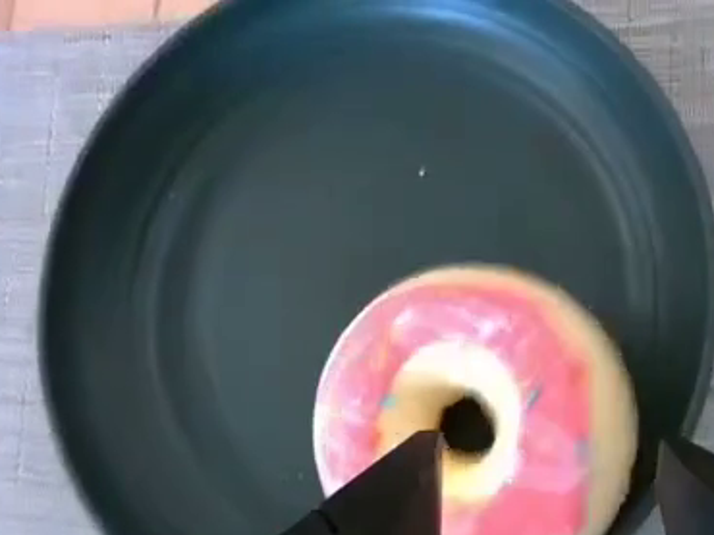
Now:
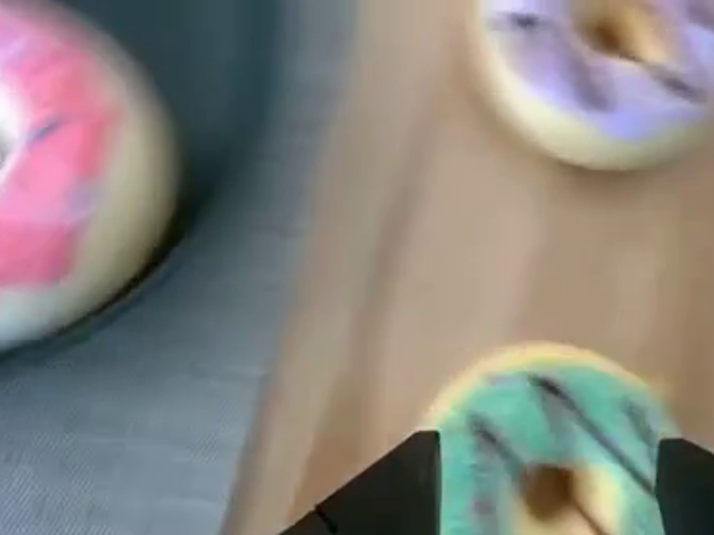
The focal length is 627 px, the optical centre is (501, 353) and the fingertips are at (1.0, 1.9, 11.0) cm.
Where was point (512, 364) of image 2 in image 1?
out of view
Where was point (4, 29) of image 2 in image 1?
[484, 308]
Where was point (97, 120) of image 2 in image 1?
[570, 376]
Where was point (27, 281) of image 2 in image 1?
out of view
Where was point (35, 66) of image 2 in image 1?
[513, 335]
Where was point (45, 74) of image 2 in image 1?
[522, 341]
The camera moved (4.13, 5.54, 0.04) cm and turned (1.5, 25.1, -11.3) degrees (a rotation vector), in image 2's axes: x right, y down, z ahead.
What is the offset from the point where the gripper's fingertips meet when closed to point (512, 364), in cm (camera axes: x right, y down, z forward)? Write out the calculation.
In image 1: out of view, so can't triangulate
Depth ≈ 16.5 cm
Right of the camera = (x - centre x) · depth / focal length = (512 - 501) · 16.5 / 627 = 0.3 cm
Down from the camera = (y - centre y) · depth / focal length = (364 - 353) · 16.5 / 627 = 0.3 cm
Offset = (right, down, depth) - fingertips = (0.3, 0.3, 16.5) - (1.0, 1.9, 11.0) = (-0.7, -1.6, 5.5) cm
Between the fingers? no
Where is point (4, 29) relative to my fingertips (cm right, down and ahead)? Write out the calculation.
In image 1: (484, 308)
Lens distortion: small
Without the rotation = (484, 308) rotated by (-1.5, -25.1, 11.3) degrees = (198, 288)
Shift in y = 288 - 29 = 259 px
Pixels from centre = 288 - 353 = -65 px
Depth = (focal length · move down - pixels from centre · move ahead) / shift = (627 · 5.54 - (-65) · 0.04) / 259 = (3473.58 - (-2.6)) / 259 = 3476.18 / 259 = 13.4 cm
Right of the camera ≈ -10.8 cm
Down from the camera ≈ -7.0 cm
Offset = (right, down, depth) - fingertips = (-10.8, -7.0, 13.4) - (1.0, 1.9, 11.0) = (-11.8, -8.9, 2.4) cm
Between the fingers? no
